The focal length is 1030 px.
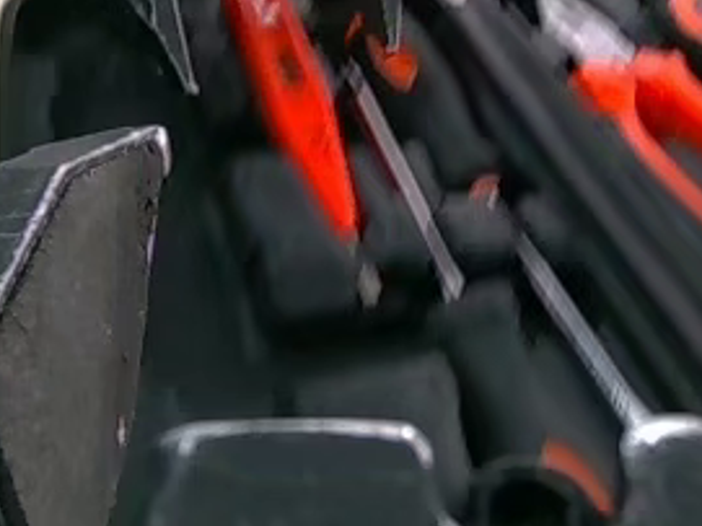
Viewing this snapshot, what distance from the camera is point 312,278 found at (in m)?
0.247

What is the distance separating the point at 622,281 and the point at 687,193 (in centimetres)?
4.5

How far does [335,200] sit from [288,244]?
2.0cm

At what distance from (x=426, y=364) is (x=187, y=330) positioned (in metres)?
0.056

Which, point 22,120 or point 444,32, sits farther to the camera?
point 444,32

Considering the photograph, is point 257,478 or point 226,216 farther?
point 226,216

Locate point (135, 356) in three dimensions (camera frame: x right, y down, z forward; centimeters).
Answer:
(-1.9, 0.8, 9.5)

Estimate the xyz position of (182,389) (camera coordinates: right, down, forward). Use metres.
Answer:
(-0.036, 0.027, 0.228)

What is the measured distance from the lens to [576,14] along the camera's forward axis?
1.150 feet

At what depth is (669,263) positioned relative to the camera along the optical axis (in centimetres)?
25.8

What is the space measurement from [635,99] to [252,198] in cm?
13.1

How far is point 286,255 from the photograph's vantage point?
249 millimetres

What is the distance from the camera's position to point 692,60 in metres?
0.344

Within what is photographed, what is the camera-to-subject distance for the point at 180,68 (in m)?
0.278

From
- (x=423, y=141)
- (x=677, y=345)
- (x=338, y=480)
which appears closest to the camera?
(x=338, y=480)

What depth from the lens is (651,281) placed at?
9.86 inches

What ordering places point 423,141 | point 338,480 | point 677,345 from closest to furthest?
point 338,480, point 677,345, point 423,141

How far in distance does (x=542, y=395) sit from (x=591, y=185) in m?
0.070

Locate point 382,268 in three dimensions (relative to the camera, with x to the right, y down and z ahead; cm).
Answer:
(0.8, 0.1, 25.3)

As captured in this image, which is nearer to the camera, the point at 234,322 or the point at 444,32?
the point at 234,322

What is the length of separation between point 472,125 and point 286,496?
0.834 ft

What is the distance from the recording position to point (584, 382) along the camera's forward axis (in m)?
0.238

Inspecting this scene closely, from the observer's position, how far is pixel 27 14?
28.7 cm
